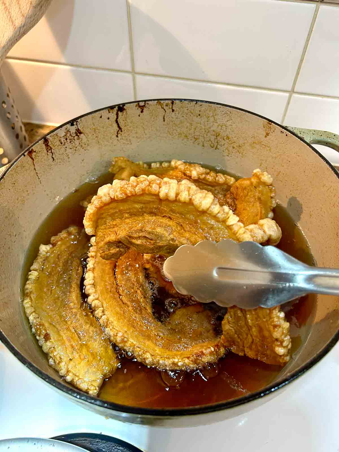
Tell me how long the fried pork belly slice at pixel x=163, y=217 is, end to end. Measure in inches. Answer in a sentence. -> It comes to about 5.5 inches.
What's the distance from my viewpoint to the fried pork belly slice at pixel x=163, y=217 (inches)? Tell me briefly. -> Depth: 15.7 inches.
